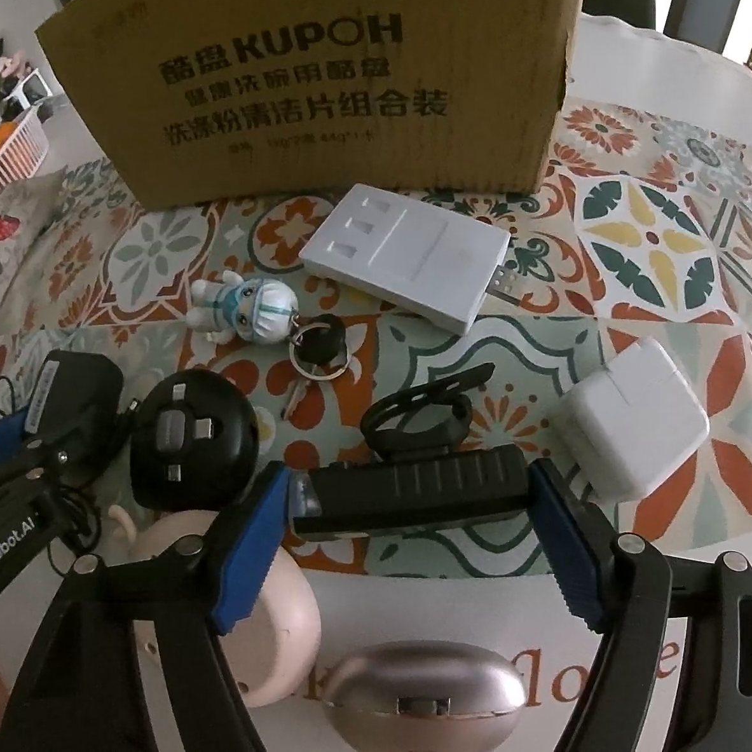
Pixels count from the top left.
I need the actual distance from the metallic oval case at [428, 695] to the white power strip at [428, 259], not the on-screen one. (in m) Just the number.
0.149
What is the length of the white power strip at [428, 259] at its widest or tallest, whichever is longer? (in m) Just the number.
0.087
